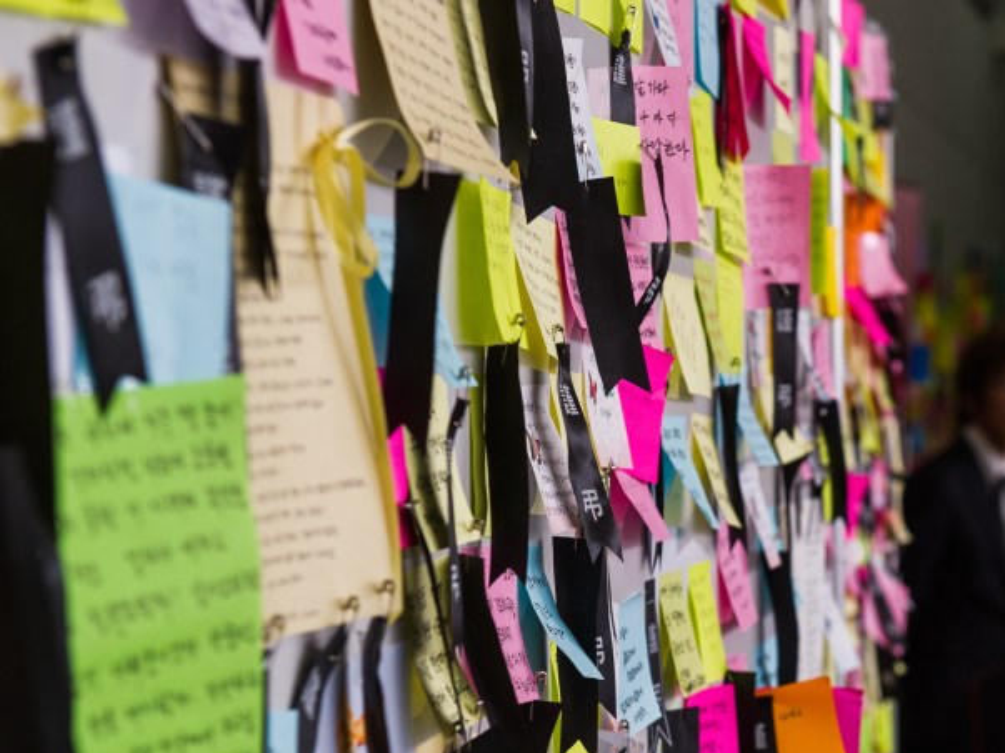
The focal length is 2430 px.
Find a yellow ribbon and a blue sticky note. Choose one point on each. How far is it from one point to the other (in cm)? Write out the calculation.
Yellow ribbon: pixel (350, 189), depth ≈ 88.8 cm
Blue sticky note: pixel (177, 277), depth ≈ 79.5 cm
Gap in the image plane ≈ 5.8 cm
Depth gap = 88.8 - 79.5 = 9.3 cm
Distance = sqrt(gap in the image plane^2 + depth gap^2) = sqrt(5.8^2 + 9.3^2) = 11.0 cm
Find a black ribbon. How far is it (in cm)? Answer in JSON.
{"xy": [87, 225], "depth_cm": 75.3}
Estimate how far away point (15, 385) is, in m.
0.728
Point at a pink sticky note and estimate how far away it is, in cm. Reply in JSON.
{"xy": [670, 150], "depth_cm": 123.7}
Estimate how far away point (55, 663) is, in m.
0.738
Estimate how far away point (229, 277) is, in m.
0.821
